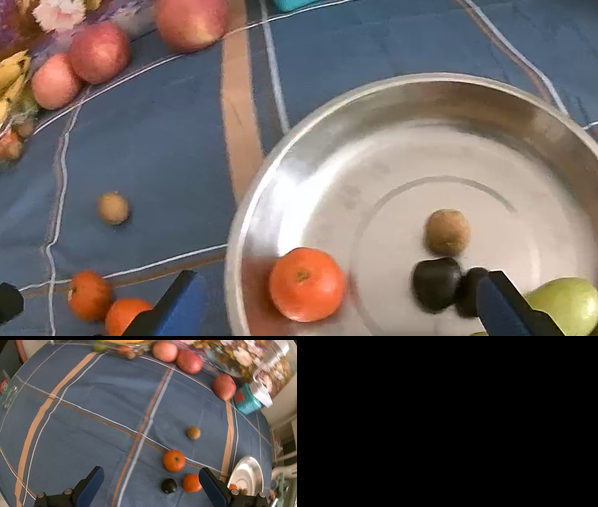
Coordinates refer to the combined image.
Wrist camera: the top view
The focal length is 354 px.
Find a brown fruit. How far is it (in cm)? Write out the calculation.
Position in the image: (448, 232)
Edge pixels: (424, 231), (471, 234)
Span in pixels = √((471 − 424)² + (234 − 231)²) = 47 px
Real span ≈ 2.7 cm
Distance = focal length × real span ÷ span in pixels = 354 × 2.7 ÷ 47 = 20.3 cm
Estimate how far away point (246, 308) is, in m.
0.174
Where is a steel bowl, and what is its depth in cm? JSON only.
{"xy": [399, 139], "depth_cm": 24.1}
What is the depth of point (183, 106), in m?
0.293
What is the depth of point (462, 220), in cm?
19.2
